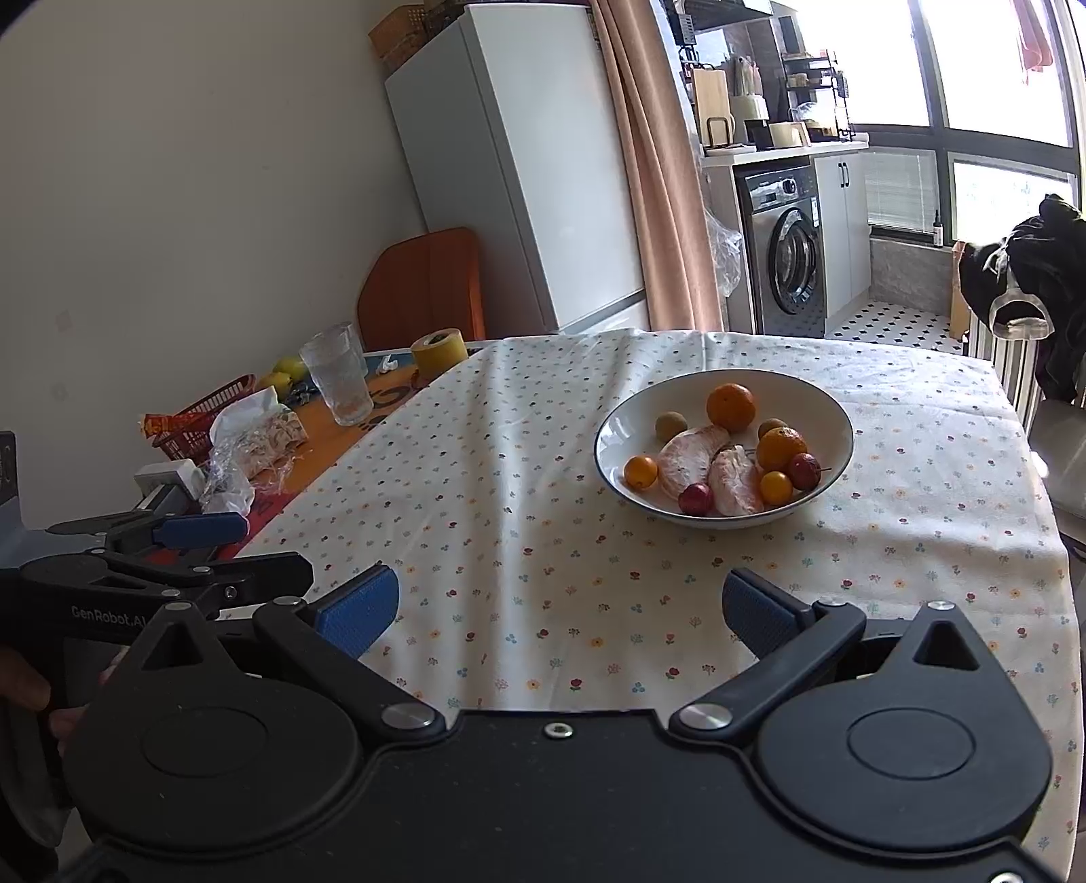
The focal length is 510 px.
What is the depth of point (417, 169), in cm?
131.5
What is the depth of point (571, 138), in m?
1.077
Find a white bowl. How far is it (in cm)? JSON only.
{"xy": [812, 412], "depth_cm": 38.7}
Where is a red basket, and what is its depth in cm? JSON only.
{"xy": [190, 443], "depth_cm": 68.4}
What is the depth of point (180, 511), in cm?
54.0
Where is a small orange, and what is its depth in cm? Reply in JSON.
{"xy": [729, 406], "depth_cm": 41.2}
